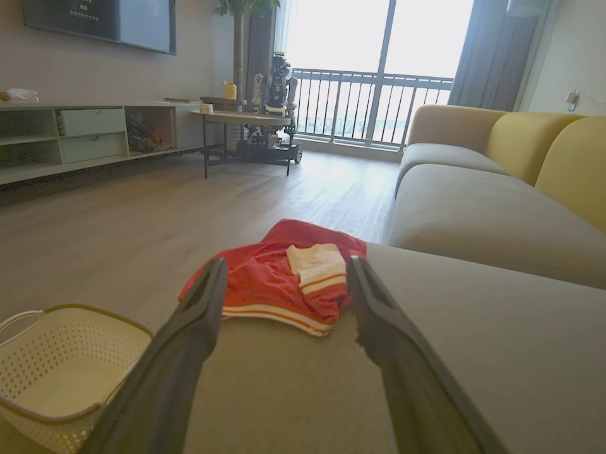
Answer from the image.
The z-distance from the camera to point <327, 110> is 4.028 m.
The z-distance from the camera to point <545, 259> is 0.720 m.
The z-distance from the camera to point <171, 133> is 2.358 m.
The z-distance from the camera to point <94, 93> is 2.003 m.
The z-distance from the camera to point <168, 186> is 2.048 m.
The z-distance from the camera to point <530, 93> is 2.760 m.
